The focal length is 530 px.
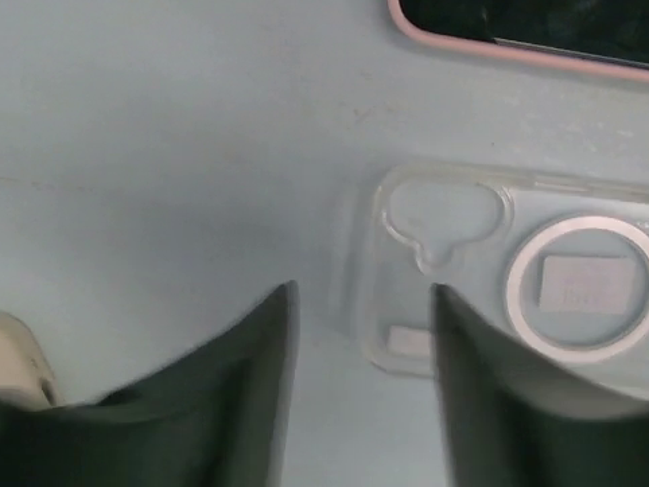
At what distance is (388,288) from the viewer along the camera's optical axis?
19.0cm

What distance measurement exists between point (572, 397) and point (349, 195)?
121 mm

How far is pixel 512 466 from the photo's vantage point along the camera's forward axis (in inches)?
2.73

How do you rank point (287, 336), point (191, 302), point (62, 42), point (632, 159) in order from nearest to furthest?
point (287, 336), point (632, 159), point (62, 42), point (191, 302)

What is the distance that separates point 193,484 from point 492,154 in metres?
0.136

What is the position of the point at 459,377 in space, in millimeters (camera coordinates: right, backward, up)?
(28, -108, -28)

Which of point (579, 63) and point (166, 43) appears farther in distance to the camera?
point (166, 43)

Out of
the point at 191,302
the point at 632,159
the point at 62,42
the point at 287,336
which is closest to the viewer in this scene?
the point at 287,336

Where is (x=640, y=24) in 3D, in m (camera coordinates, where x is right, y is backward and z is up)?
(0.088, -0.137, 0.061)

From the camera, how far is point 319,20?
164 millimetres

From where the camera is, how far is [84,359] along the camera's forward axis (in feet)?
0.745

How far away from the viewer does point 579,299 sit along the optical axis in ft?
0.582

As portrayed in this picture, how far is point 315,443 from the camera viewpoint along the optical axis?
220 millimetres

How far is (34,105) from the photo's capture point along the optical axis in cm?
19.3

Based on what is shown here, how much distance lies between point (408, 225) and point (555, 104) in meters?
0.061

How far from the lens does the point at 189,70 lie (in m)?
0.178

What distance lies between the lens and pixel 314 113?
17.4 centimetres

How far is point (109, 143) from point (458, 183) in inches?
4.85

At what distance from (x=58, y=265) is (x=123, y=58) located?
8.6 centimetres

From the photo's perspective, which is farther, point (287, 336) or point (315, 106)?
point (315, 106)

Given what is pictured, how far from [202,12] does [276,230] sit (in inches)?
2.98

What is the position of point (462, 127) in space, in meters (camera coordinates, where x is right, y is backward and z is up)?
(0.045, -0.166, 0.038)

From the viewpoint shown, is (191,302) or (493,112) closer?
(493,112)
